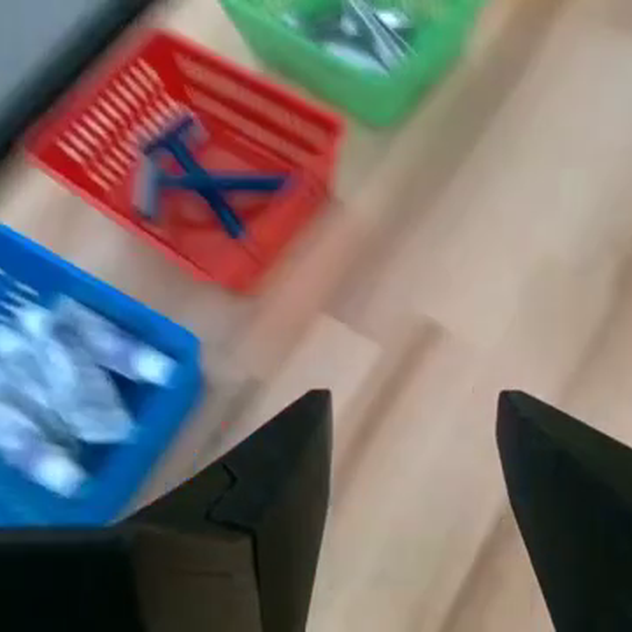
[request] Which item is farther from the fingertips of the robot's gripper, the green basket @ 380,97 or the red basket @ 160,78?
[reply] red basket
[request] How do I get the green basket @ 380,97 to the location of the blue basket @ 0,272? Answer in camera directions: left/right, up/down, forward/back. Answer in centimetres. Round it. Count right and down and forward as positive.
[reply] [-21, 10, -1]
